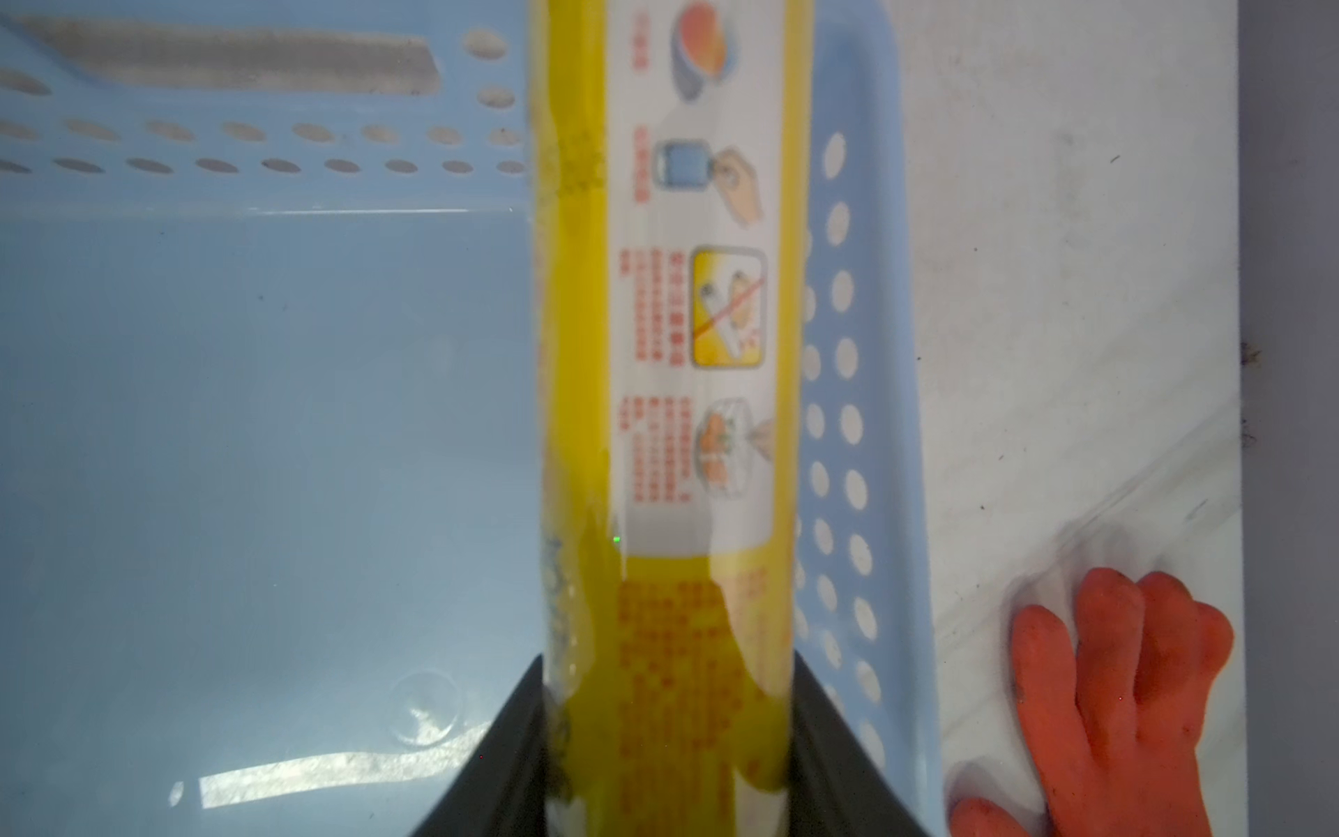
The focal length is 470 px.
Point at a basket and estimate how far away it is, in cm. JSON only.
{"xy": [272, 617], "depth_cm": 14.6}
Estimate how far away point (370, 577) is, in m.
0.152
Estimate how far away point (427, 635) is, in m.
0.156
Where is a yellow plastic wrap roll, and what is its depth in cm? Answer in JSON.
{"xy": [667, 88], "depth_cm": 6.0}
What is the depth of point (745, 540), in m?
0.065
